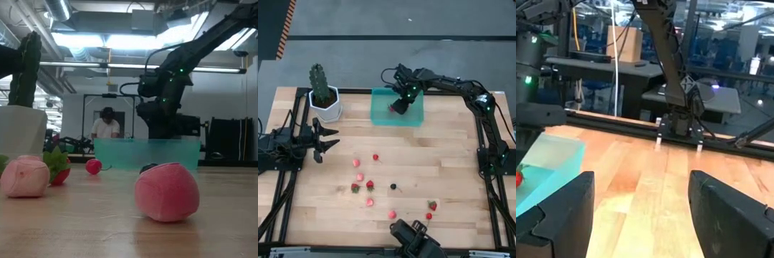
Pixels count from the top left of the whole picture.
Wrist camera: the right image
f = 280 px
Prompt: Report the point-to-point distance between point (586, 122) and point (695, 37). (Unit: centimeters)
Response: 299.0 centimeters

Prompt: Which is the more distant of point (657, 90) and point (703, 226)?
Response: Point (657, 90)

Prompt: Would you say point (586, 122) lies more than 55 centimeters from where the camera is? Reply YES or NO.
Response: YES

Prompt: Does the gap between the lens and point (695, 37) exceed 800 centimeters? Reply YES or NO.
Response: NO

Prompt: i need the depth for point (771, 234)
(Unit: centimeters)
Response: 6.3 centimeters

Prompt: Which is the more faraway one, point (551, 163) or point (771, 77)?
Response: Point (771, 77)

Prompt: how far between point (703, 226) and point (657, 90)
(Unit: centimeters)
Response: 109.4 centimeters

